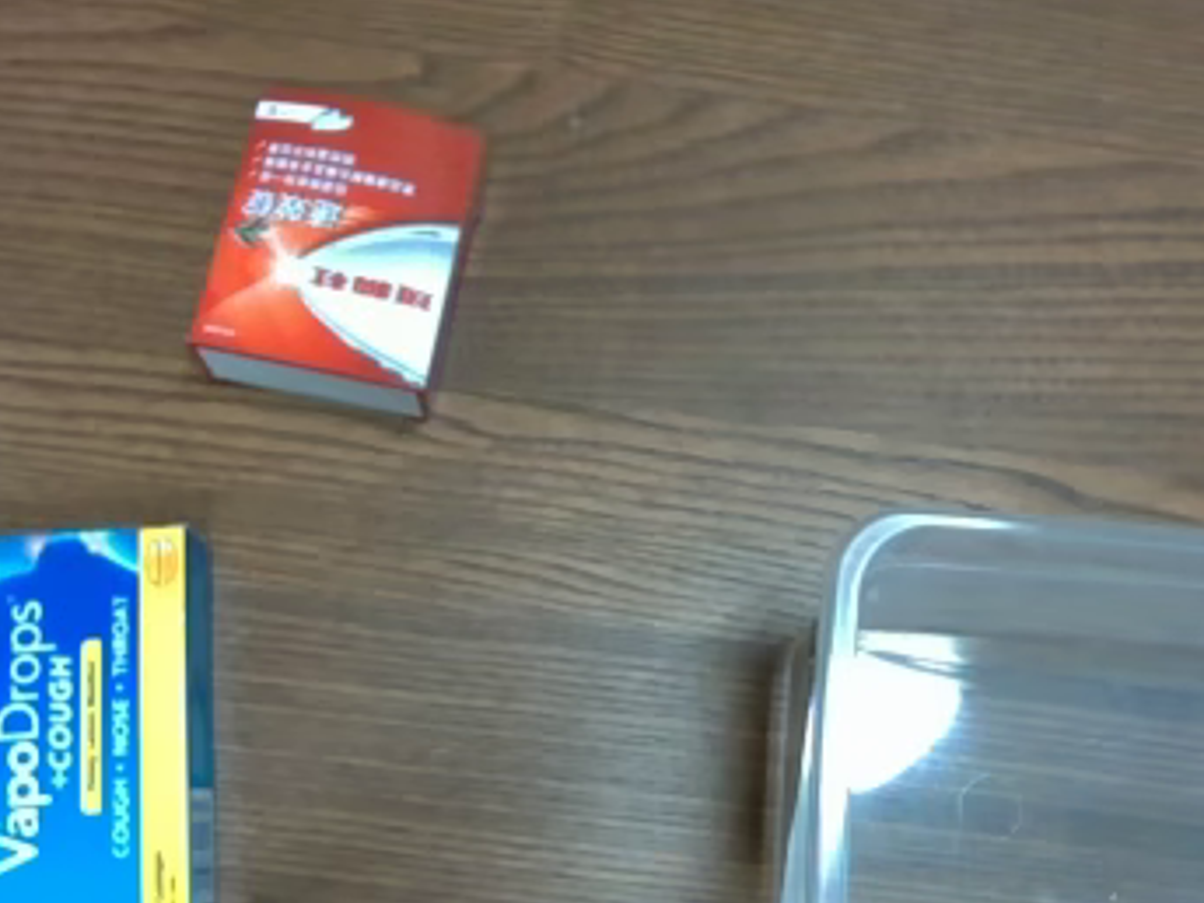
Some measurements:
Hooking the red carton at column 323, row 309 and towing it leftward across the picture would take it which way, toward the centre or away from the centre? away from the centre
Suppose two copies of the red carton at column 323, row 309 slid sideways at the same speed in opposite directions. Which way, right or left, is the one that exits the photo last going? right
